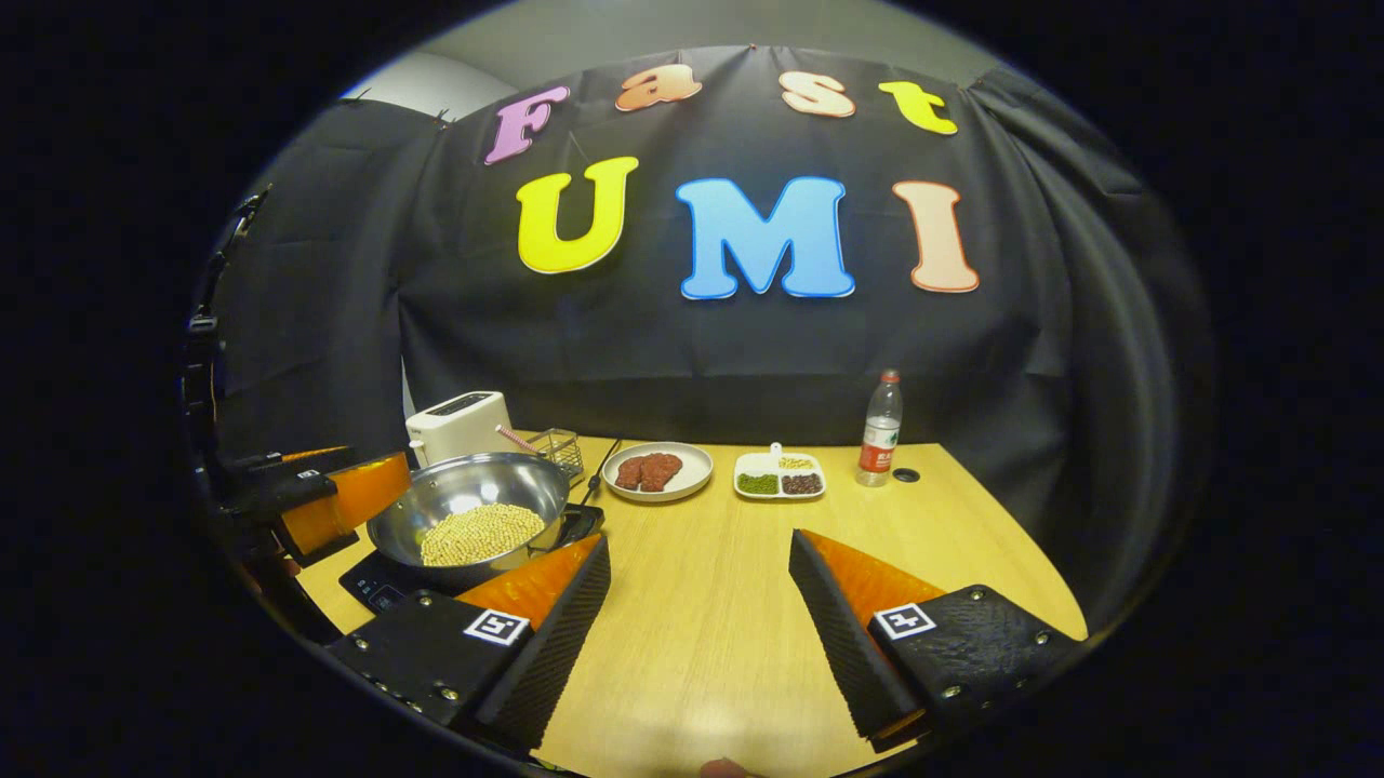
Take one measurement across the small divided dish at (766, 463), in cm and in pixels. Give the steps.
Actual size ≈ 16.7 cm
Edge pixels: (734, 470), (822, 470)
Size in the image = 822 − 734 = 88 px
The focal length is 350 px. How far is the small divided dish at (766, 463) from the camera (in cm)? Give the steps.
Distance = focal length × actual size / size in the image = 350 × 16.7 / 88 = 66.4 cm
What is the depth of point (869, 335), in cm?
64.2
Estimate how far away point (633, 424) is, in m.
0.82
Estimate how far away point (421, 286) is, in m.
0.76
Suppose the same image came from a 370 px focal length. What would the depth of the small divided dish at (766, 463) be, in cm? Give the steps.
Distance = focal length × actual size / size in the image = 370 × 16.7 / 88 = 70.2 cm
